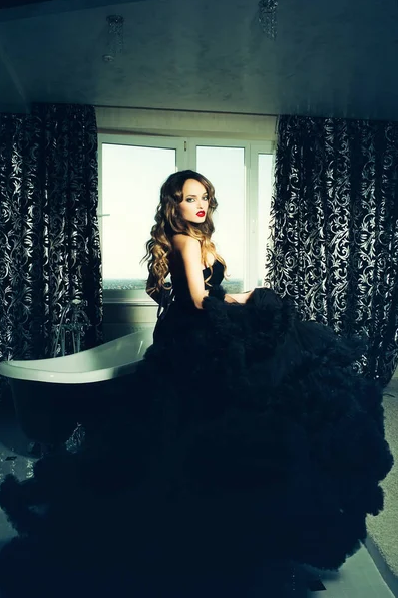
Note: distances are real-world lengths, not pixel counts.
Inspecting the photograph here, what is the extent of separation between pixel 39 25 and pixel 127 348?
1769 mm

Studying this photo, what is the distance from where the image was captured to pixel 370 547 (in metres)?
1.66

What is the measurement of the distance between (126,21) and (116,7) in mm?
128

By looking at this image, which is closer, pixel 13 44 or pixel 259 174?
pixel 13 44

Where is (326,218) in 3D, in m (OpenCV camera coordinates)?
(0.99, -0.63, 3.73)

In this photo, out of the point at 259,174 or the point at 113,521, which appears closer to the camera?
the point at 113,521

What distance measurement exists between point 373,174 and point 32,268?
8.85 ft

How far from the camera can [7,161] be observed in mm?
3413

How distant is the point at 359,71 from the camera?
2930 millimetres

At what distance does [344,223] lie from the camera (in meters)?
3.74

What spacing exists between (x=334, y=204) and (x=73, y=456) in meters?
2.80

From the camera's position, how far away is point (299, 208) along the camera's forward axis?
3693mm

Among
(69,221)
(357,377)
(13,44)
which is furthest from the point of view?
(69,221)

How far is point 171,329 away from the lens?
1.88 meters

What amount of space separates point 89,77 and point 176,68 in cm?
57

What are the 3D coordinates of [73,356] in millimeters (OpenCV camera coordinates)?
(-690, 317, 2639)

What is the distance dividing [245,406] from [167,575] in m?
0.54

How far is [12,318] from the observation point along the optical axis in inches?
135

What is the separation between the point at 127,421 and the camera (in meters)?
1.87

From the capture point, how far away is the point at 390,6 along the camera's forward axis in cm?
230

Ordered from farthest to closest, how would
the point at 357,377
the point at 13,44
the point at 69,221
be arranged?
1. the point at 69,221
2. the point at 13,44
3. the point at 357,377

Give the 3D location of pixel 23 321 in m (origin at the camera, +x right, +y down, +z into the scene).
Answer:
(-1.26, 0.16, 3.45)

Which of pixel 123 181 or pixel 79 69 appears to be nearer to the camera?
pixel 79 69
